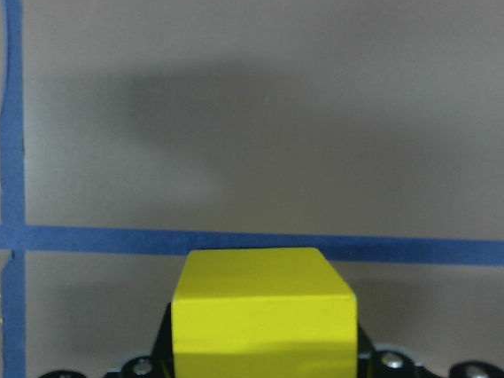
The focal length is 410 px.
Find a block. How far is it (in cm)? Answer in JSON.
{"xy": [265, 318], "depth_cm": 11.1}
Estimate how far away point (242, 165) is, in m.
0.161
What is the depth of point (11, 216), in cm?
16.6
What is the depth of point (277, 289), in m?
0.116
